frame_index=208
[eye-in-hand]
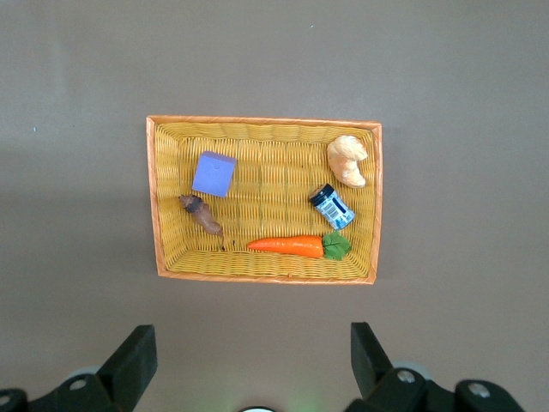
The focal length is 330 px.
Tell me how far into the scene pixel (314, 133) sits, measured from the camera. About 57.0 cm.
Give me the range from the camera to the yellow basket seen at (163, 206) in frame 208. About 58.7 cm.
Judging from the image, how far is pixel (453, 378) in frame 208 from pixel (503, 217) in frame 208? About 34.9 cm.
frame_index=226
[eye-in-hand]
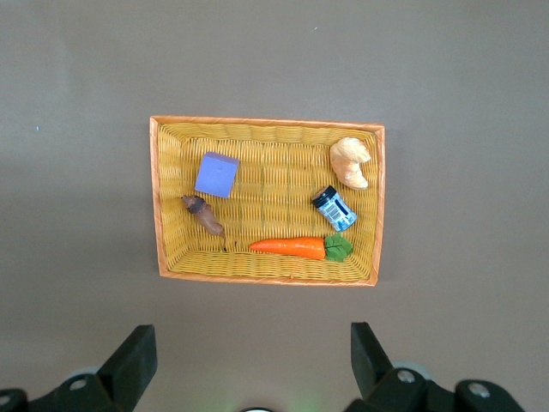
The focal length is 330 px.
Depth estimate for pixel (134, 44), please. About 59.0 cm.
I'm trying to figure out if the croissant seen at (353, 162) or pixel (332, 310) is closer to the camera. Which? The croissant seen at (353, 162).
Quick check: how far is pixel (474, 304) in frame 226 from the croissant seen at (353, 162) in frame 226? About 39.5 cm.
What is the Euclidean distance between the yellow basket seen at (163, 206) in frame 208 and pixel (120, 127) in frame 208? About 17.5 cm.
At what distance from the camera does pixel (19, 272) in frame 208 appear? About 66.2 cm.
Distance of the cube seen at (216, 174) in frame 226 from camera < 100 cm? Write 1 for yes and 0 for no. 1
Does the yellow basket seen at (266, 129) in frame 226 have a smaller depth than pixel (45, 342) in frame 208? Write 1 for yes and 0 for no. 1
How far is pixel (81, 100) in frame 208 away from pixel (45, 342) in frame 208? About 50.3 cm.
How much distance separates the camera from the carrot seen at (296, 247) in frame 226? About 62.0 cm.
